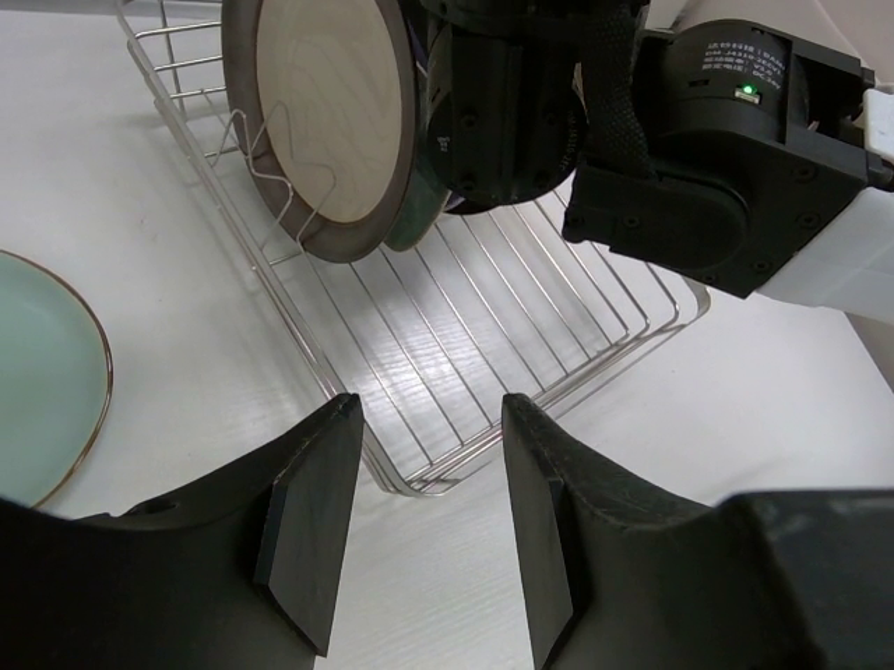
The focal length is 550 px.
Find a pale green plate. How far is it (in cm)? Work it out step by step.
Position in the image: (44, 376)
Edge pixels: (56, 275), (56, 492)
Span in the image = 492 - 275 = 217 px
Physical span ≈ 14.2 cm
Depth = focal length · physical span / span in the image = 550 · 14.2 / 217 = 36.0 cm
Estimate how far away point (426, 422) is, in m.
0.429
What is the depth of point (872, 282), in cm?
18.4
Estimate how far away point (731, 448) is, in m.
0.530
